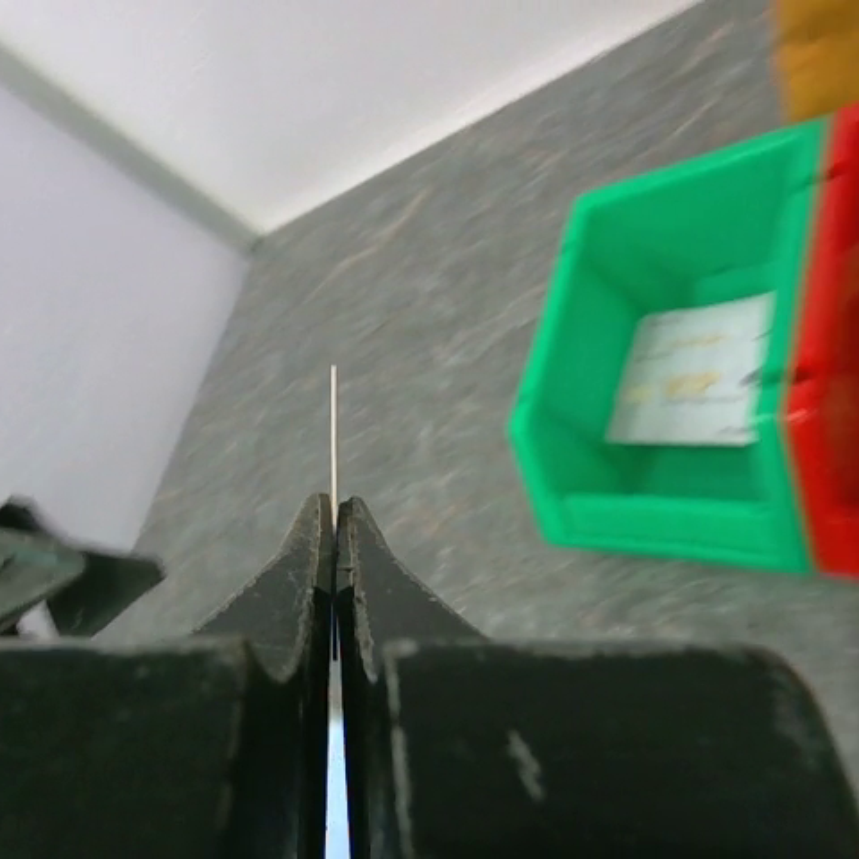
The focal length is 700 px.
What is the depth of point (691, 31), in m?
0.489
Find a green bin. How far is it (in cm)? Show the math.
Location: (702, 231)
Endpoints: (657, 554), (671, 167)
Size in the image = √((671 - 657)² + (554 - 167)²) = 387 px
Real size ≈ 18.2 cm
Depth = focal length × real size / size in the image = 700 × 18.2 / 387 = 32.9 cm
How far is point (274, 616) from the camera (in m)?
0.086
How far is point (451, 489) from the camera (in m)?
0.464
